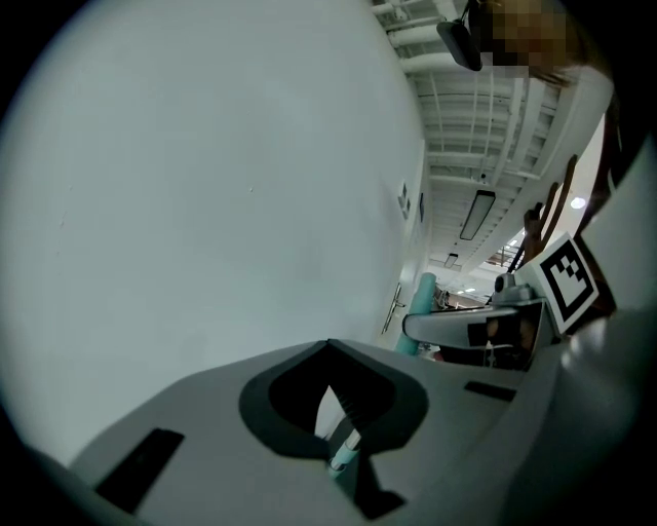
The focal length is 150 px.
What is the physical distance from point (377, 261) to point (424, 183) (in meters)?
1.05

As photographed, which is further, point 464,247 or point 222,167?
point 464,247

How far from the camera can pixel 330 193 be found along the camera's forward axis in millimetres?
255

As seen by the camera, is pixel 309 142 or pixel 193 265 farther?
pixel 309 142

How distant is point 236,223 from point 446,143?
6.199 feet

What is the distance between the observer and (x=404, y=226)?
742mm

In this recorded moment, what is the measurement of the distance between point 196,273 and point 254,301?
7.9cm

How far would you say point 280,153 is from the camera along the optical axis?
6.57 inches

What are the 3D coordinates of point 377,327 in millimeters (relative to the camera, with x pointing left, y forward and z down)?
(-251, 739, 329)

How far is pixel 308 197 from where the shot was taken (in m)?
0.22

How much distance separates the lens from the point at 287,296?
23.1 cm

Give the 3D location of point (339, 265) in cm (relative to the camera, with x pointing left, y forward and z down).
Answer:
(-2.3, 32.6, 0.5)

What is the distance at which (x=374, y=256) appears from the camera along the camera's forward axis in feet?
1.56

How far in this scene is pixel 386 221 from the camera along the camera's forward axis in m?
0.51

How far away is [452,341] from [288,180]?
0.25 metres

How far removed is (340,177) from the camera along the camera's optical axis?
266mm
